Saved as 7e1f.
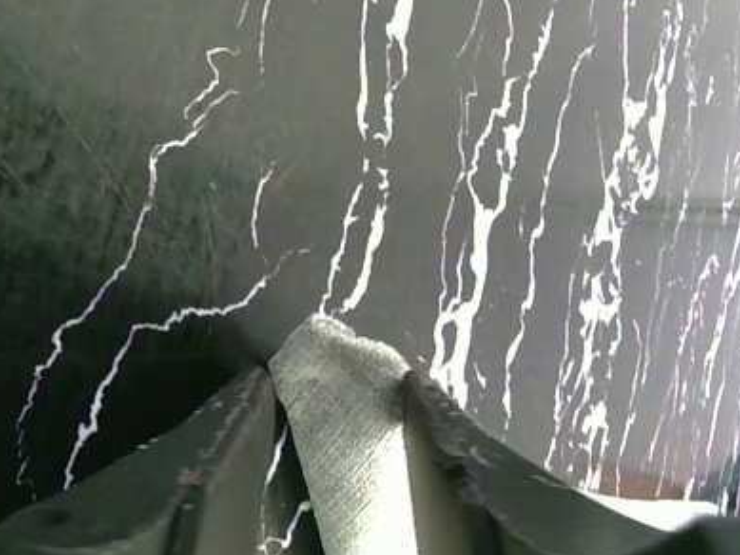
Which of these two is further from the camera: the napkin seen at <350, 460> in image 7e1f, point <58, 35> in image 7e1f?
The napkin seen at <350, 460> in image 7e1f.

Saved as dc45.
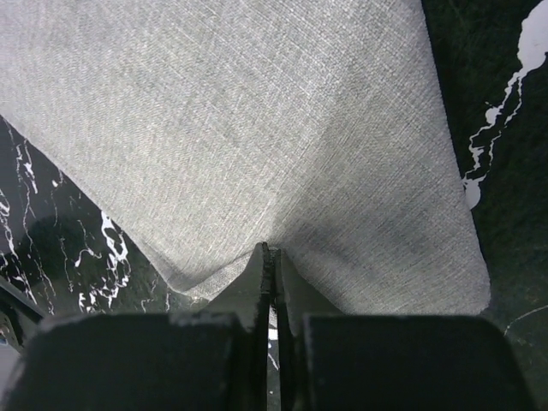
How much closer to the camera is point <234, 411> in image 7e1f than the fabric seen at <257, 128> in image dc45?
2.5 cm.

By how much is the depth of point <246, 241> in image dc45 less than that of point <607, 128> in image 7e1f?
11.7 cm.

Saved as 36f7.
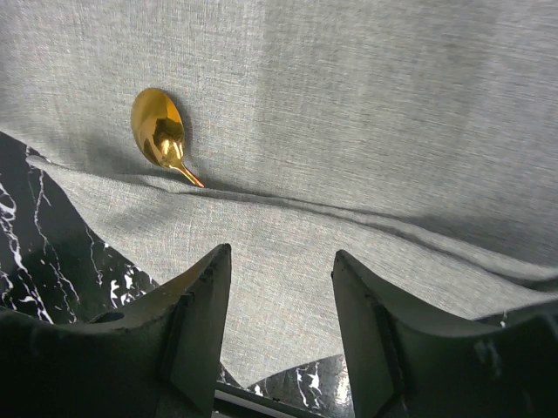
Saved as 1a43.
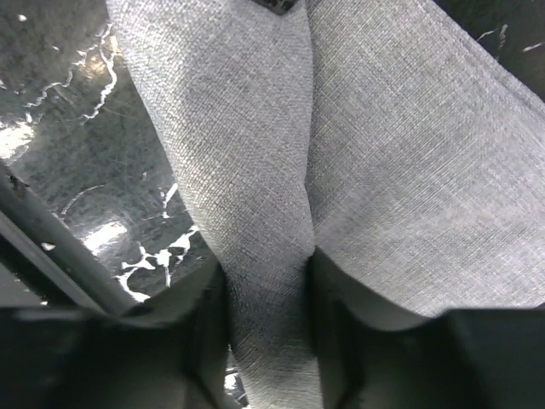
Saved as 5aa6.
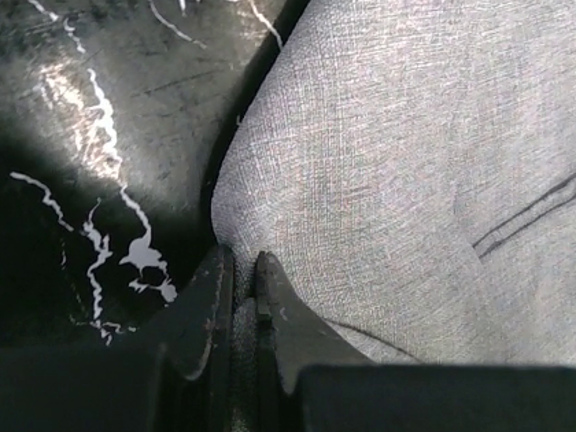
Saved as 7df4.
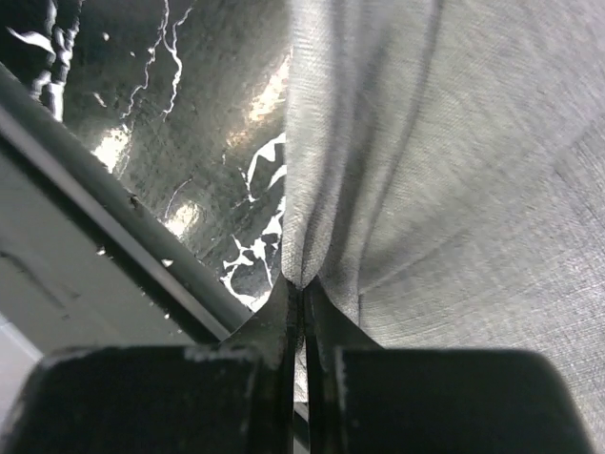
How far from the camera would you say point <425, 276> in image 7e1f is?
About 19.9 cm.

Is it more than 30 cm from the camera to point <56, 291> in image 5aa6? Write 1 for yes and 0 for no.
0

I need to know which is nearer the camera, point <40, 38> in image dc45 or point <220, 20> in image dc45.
Point <220, 20> in image dc45.

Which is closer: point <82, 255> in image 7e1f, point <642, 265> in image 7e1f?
Point <82, 255> in image 7e1f.

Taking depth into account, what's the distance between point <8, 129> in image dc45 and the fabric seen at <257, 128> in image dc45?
About 22.1 cm.

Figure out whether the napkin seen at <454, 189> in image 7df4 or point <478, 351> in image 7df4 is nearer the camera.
Point <478, 351> in image 7df4.

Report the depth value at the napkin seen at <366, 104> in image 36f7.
About 16.7 cm.

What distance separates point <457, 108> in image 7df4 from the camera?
About 11.8 cm.

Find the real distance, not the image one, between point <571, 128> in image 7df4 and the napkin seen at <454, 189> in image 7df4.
About 3.7 cm.

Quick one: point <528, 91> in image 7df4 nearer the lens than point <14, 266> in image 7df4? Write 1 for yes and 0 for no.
1

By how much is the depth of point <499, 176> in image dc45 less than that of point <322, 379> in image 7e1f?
4.5 cm.

